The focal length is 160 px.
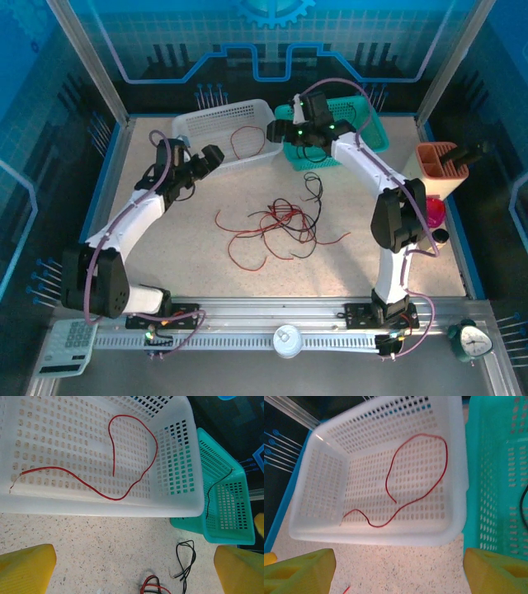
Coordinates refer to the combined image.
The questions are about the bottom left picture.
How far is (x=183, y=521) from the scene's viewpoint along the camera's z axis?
14.34 inches

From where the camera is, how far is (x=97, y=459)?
0.288 meters

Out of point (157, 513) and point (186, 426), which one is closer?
point (157, 513)

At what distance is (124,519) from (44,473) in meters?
0.160

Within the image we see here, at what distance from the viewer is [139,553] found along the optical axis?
326 mm

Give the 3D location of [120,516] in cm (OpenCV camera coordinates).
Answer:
(-1.3, 2.4, 17.9)

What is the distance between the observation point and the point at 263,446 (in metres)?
0.508

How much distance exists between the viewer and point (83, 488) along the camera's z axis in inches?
10.58

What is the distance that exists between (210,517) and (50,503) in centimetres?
54.9

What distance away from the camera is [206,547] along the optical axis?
1.681 feet

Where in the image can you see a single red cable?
(114,468)

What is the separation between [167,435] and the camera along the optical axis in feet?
1.212

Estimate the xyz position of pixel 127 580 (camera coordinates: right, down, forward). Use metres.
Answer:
(-0.009, 0.158, 0.296)

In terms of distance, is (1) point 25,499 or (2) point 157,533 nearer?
(1) point 25,499

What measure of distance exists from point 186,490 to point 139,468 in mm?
109

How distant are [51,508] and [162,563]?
0.305 metres

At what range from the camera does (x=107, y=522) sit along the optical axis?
288mm
